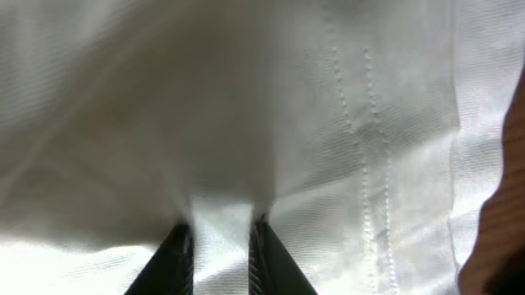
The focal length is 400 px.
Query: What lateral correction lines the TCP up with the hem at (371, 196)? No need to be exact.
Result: About 0.04 m to the right.
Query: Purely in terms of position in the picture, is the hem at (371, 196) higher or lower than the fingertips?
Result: The hem at (371, 196) is higher in the picture.
